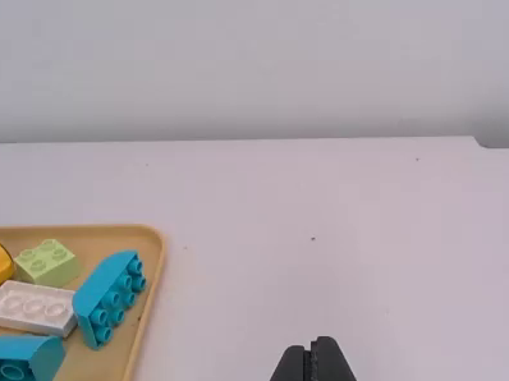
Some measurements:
**Question:** An arrow in the image starts at the white block @ column 26, row 307 and ends at the blue block @ column 109, row 292. Ignoring vertical movement, which way does it point, right or left?
**Answer:** right

**Question:** If the blue block @ column 109, row 292 is nudged a bit to the left in the camera view, does the horizontal gap between it and the white block @ column 26, row 307 shrink?
**Answer:** yes

